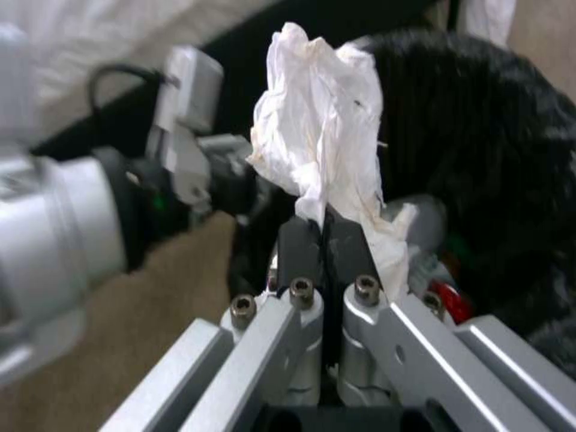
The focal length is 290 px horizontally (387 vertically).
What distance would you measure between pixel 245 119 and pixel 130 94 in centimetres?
22.6

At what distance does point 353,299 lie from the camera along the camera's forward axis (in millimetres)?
91

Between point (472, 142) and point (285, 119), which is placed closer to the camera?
point (285, 119)

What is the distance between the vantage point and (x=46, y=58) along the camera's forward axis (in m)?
0.451

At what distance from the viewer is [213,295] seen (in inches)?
27.06

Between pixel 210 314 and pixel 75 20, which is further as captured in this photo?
pixel 210 314

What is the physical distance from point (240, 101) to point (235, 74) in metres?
0.046

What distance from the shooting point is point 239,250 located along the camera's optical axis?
0.847 ft

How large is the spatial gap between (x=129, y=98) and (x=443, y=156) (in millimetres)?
509

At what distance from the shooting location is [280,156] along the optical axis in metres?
0.133

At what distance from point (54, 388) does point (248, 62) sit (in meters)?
0.788

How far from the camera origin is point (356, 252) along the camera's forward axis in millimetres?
106

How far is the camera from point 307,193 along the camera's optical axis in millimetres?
126

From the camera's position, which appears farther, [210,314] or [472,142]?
[210,314]

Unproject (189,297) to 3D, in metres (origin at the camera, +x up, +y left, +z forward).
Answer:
(-0.150, 0.246, 0.702)

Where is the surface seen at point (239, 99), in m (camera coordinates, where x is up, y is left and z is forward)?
(0.184, 0.108, 0.613)

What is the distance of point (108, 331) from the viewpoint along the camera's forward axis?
762 millimetres

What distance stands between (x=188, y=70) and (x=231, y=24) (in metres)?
0.370

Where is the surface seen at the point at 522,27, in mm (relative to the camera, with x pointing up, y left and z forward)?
(396, -654, 821)

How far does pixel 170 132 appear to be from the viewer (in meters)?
0.207

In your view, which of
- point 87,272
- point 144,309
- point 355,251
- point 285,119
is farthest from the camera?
point 144,309

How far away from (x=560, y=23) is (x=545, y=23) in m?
0.031

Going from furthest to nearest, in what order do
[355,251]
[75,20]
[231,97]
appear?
[231,97] > [75,20] > [355,251]
